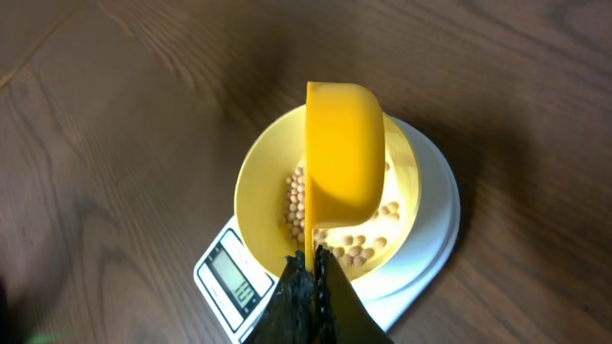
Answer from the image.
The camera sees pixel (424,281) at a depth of 0.203 metres.
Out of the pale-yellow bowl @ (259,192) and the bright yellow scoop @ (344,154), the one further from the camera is the pale-yellow bowl.
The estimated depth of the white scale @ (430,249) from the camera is 0.195 metres.
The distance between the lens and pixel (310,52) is 0.349 metres.
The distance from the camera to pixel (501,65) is 0.258 metres.
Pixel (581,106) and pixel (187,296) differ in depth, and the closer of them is pixel (581,106).
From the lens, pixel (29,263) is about 0.418 metres away.
